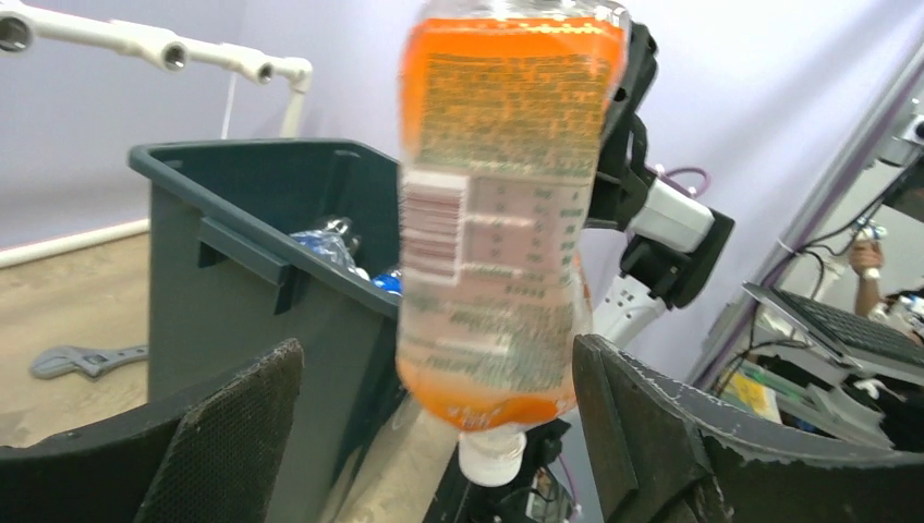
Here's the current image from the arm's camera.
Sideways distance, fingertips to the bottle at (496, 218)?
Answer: right 16 millimetres
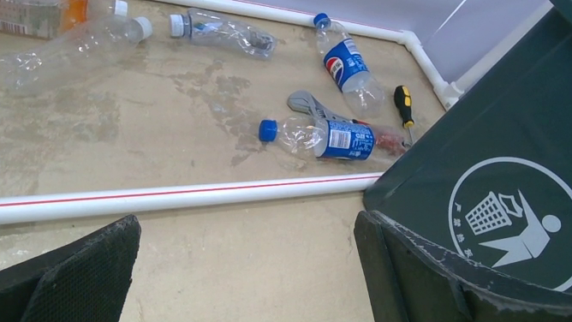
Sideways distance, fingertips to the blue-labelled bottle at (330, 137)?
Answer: right 90 millimetres
